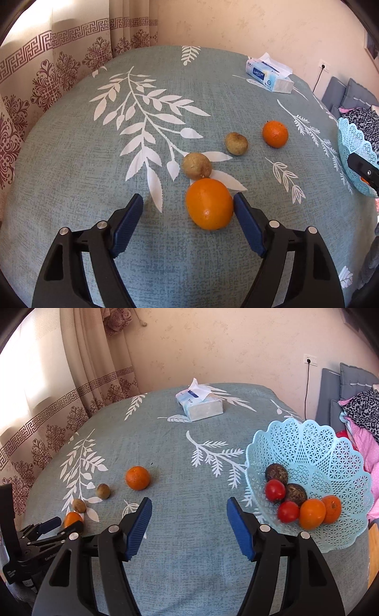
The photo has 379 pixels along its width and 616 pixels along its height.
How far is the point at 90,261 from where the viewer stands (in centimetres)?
8.0

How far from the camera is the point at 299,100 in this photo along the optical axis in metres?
0.305

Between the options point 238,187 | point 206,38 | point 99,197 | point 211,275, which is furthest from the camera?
point 206,38

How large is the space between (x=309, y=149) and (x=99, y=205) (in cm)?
31.3

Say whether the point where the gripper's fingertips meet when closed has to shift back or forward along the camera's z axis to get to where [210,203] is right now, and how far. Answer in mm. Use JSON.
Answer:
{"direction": "back", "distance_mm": 30}

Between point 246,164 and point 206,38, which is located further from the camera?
point 206,38

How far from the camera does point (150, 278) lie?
3.24 inches

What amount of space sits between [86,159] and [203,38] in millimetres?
1116

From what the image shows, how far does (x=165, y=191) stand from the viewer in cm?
13.5

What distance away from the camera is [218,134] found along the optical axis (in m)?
0.188

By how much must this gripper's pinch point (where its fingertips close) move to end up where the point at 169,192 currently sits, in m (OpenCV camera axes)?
(-0.017, -0.001, 0.004)

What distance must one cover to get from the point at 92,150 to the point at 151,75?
219mm

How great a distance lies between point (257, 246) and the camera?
0.064m

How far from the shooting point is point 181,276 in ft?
0.283

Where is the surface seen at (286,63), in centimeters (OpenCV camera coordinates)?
(83.7, -79.3, 83.2)

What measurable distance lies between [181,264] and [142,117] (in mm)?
186

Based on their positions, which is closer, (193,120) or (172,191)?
(172,191)

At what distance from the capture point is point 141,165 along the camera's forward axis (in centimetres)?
14.9

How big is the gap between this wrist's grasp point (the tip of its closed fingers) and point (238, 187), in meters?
0.054

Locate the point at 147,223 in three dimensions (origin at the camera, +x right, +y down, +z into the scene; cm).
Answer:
(-3.5, 5.7, 11.2)

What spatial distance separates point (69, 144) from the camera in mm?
150

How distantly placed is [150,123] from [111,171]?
0.278 feet

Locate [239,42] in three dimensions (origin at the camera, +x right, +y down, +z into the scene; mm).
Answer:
(387, -851, 794)

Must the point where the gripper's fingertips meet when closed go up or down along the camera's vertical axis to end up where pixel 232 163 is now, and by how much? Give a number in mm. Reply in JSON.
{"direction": "up", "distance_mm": 26}

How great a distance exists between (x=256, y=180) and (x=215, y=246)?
0.085 meters

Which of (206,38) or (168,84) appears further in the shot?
(206,38)

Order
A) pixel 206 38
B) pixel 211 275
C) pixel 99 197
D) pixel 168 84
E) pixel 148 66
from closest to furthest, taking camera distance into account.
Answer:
pixel 211 275
pixel 99 197
pixel 168 84
pixel 148 66
pixel 206 38
